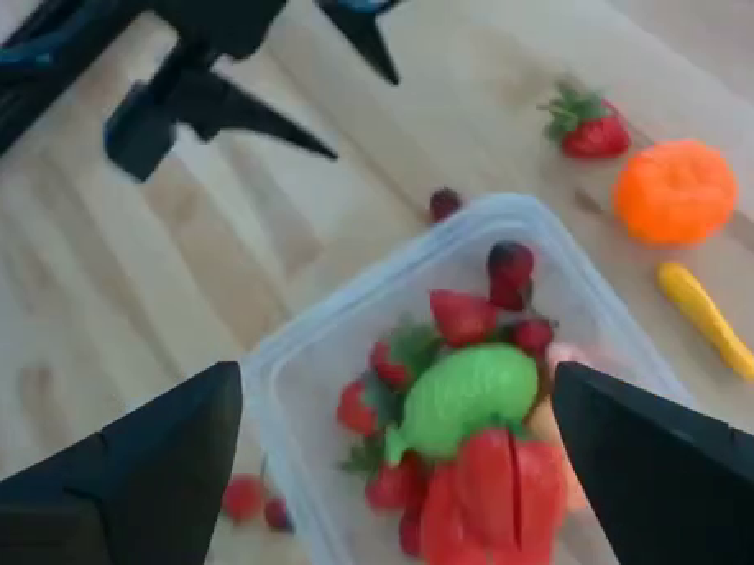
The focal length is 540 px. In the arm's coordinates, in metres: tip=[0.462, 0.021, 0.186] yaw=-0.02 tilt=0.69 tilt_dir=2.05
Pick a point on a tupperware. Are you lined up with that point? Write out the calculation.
Tupperware: pixel (280, 376)
Going straight down, the gripper lands at: (505, 406)
Error right in the picture ~ -0.138 m
Error up in the picture ~ 0.019 m
Picture right, in the arm's axes = (cos(yaw), sin(yaw)) = (cos(-0.02), sin(-0.02)) = (1.000, -0.020)
Picture up, in the arm's axes = (-sin(yaw), cos(yaw)) = (0.020, 1.000)
Move = error right * picture right + error up * picture up = -0.138 * (1.000, -0.020) + 0.019 * (0.020, 1.000) = (-0.138, 0.022) m
New position = tip + move = (0.462, 0.021) + (-0.138, 0.022) = (0.324, 0.043) m
Distance to move = sqrt((-0.138)**2 + 0.022**2) = 0.140 m
Lined up (within 0.02 m)? 0.140 >= 0.02, so no
